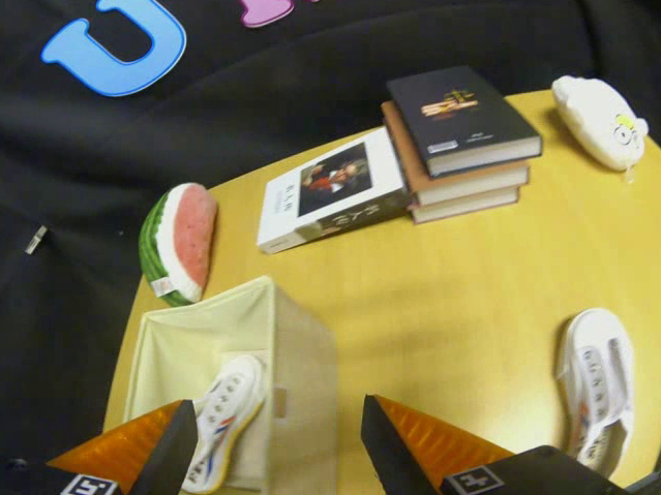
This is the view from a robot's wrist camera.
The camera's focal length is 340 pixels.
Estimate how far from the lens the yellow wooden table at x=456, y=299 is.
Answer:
414 mm
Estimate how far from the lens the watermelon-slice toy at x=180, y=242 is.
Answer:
560 mm
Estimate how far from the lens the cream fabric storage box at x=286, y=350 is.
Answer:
299 mm
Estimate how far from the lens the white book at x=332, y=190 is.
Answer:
536 mm
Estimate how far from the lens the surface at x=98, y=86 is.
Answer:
558 mm
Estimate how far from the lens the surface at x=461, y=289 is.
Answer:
419 mm
